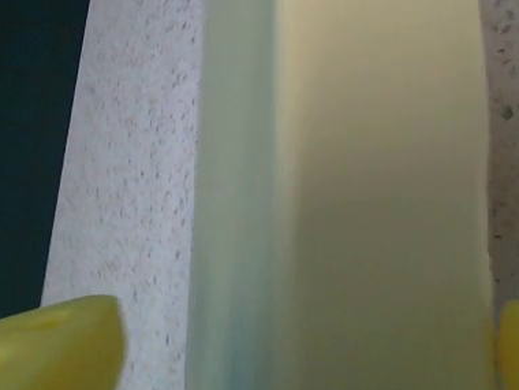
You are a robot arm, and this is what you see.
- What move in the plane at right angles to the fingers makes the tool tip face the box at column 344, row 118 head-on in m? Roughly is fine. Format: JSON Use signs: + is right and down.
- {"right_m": 0.01, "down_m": -0.03}
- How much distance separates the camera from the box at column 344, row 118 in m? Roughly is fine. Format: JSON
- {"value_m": 0.09}
